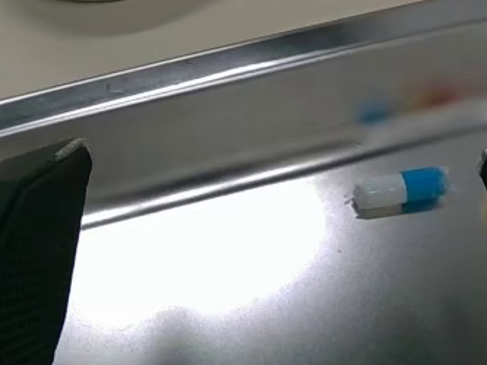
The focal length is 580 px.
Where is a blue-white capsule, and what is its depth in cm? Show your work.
Location: (399, 191)
Edges: (354, 196), (446, 181)
Apparent size = sqrt((446 - 354)**2 + (196 - 181)**2) = 93 px
Physical size ~ 2.4 cm
Depth = focal length * physical size / apparent size = 580 * 2.4 / 93 = 15.0 cm
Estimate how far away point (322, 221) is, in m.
0.147
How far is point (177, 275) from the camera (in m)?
0.141
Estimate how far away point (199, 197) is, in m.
0.150
